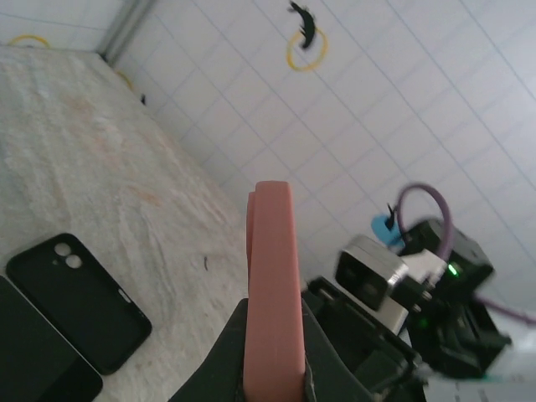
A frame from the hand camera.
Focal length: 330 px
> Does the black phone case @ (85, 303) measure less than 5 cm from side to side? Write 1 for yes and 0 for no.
0
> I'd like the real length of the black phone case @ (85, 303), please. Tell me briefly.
15.0 cm end to end.
